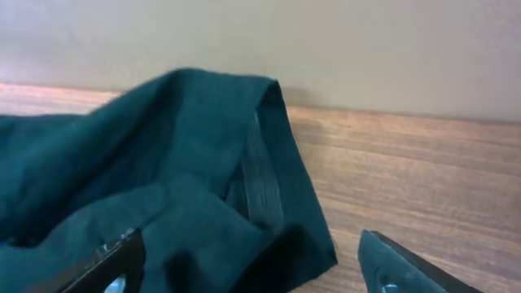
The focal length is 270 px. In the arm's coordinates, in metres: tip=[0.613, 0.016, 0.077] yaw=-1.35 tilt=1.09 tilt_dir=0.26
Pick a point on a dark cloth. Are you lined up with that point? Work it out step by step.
Dark cloth: at (176, 165)
Where the gripper would land if lowered straight down: (267, 287)
Error right in the picture ≈ -0.064 m
Error up in the picture ≈ 0.076 m
Picture right, in the arm's axes = (cos(yaw), sin(yaw)) = (cos(-1.35), sin(-1.35)) = (0.219, -0.976)
Picture up, in the arm's axes = (-sin(yaw), cos(yaw)) = (0.976, 0.219)
Move = error right × picture right + error up × picture up = -0.064 × (0.219, -0.976) + 0.076 × (0.976, 0.219) = (0.060, 0.079) m
Target = tip + move = (0.613, 0.016) + (0.060, 0.079) = (0.673, 0.095) m
Distance to move = √(0.060² + 0.079²) = 0.099 m
Lined up (within 0.02 m)? 0.099 ≥ 0.02, so no
